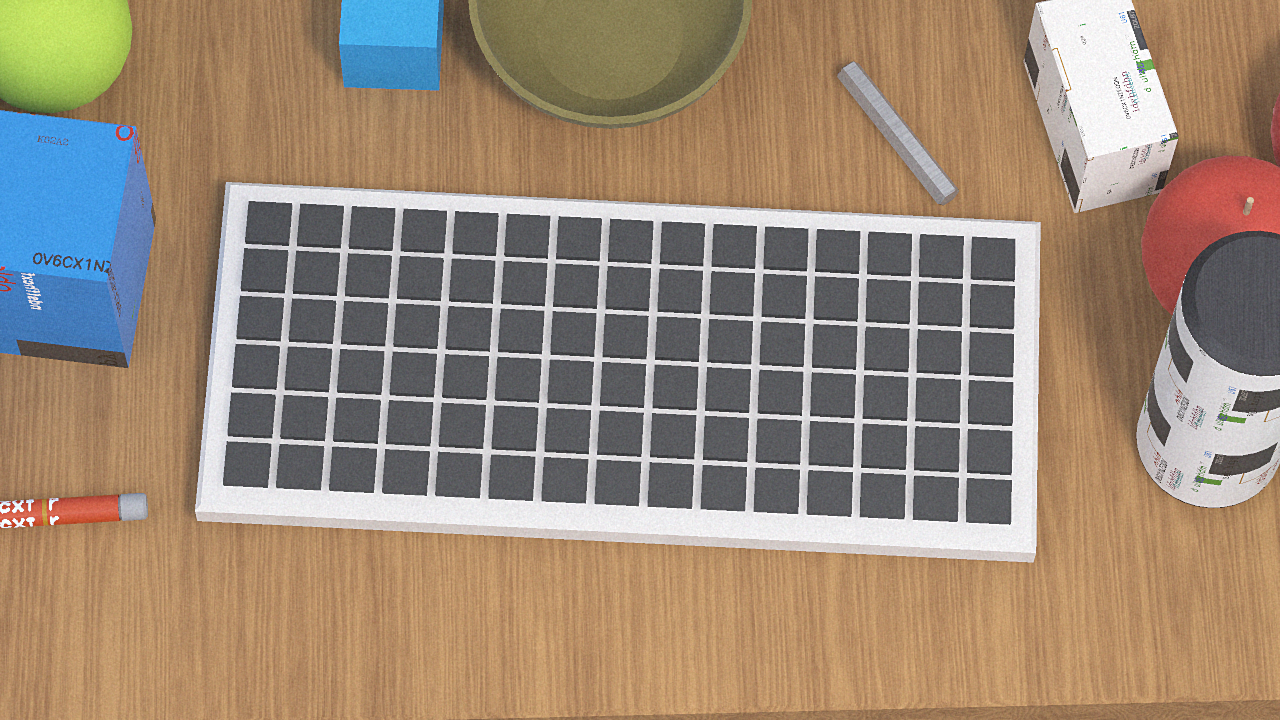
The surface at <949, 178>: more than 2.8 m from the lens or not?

No

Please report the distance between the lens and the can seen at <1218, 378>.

About 1.44 m from the camera.

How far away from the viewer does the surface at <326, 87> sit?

Looks like 1.61 m.

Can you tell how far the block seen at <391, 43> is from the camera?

1.58 m from the camera.

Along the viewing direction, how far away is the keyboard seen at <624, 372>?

About 1.55 m from the camera.

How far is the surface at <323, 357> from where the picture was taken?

1.55 m.

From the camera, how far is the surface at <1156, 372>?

Estimated at 1.50 m.

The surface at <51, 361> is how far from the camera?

That's 1.57 m.

